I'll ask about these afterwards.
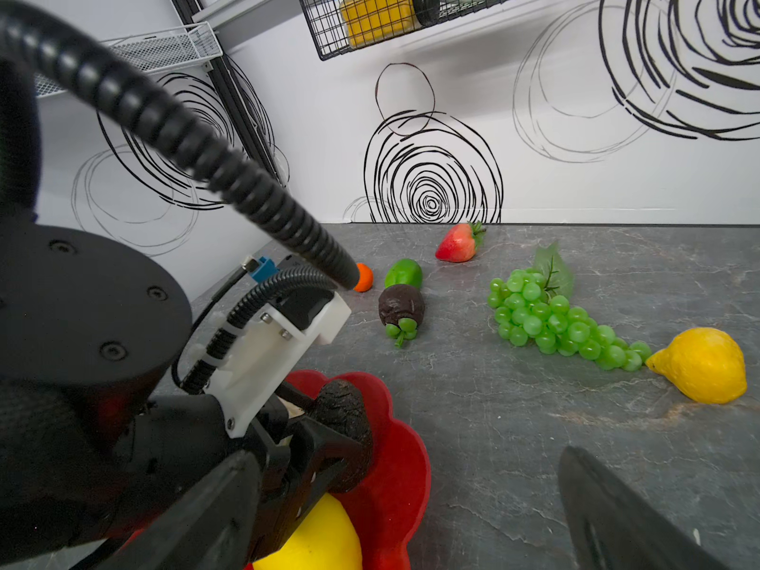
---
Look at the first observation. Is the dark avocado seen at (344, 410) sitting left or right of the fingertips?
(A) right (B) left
(B)

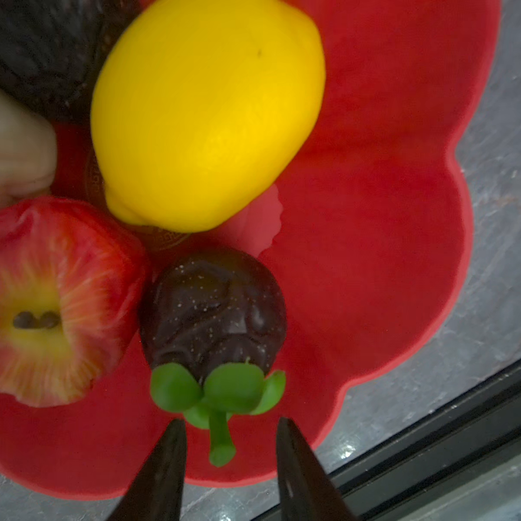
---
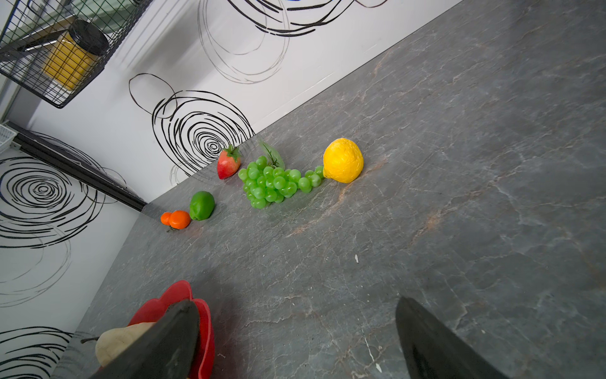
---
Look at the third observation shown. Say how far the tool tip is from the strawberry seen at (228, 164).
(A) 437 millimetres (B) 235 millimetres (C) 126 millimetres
(A)

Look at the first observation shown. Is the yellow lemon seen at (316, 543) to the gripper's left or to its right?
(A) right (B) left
(B)

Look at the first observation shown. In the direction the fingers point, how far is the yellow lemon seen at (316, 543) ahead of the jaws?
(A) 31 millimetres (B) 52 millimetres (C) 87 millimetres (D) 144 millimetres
(B)

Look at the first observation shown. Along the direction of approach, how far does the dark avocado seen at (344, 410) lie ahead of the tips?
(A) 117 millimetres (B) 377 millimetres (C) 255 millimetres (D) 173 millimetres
(A)

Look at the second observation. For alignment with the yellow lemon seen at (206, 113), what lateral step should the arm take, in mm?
Left: 6 millimetres

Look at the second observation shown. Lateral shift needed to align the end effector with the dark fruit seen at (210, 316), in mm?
Left: 7 millimetres

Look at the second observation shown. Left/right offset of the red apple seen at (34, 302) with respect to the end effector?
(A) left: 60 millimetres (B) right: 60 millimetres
(A)

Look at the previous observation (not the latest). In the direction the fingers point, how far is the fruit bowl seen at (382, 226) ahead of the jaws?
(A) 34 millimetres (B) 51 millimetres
(B)

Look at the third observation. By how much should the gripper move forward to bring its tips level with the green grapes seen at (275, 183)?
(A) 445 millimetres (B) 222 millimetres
(B)

